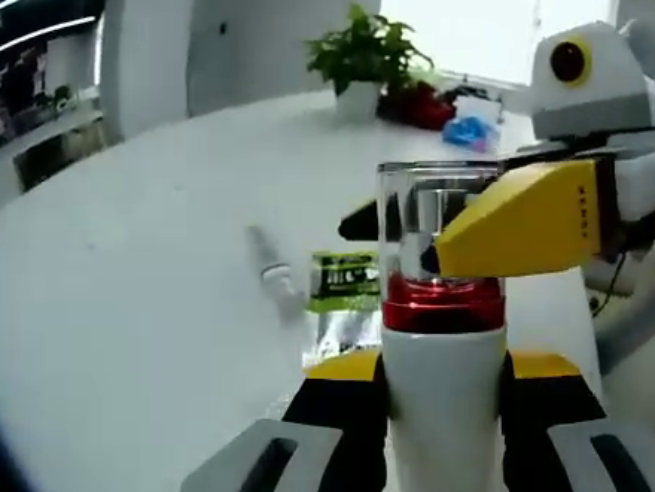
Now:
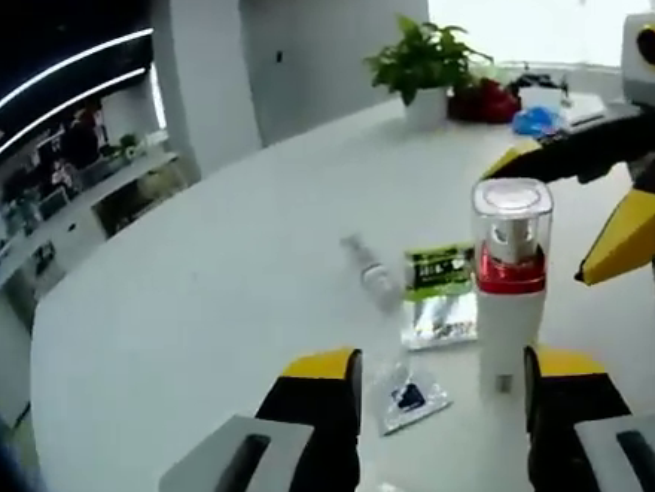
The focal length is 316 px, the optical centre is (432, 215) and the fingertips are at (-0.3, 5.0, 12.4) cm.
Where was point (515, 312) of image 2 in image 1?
[438, 346]
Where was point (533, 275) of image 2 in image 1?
[465, 300]
